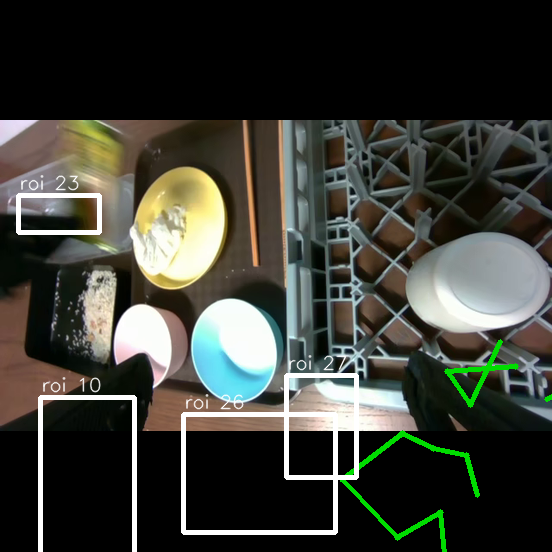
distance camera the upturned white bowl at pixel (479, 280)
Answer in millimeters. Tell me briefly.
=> 163 mm or so.
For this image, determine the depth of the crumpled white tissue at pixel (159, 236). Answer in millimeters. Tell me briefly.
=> 416 mm.
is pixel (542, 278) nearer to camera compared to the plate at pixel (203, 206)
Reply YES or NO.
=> YES.
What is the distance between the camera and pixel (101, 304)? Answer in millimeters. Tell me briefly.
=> Estimated at 510 mm.
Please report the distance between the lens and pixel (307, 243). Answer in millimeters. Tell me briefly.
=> Around 271 mm.
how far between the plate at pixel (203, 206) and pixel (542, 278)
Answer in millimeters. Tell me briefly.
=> I get 378 mm.
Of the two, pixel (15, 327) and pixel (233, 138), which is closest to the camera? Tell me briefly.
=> It's pixel (233, 138).
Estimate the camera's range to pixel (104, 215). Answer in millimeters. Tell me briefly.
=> I'd say 308 mm.
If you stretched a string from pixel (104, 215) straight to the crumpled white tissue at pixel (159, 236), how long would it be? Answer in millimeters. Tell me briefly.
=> Roughly 110 mm.
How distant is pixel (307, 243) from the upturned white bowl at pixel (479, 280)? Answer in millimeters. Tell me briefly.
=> Roughly 143 mm in a straight line.
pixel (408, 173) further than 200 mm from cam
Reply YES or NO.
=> YES.
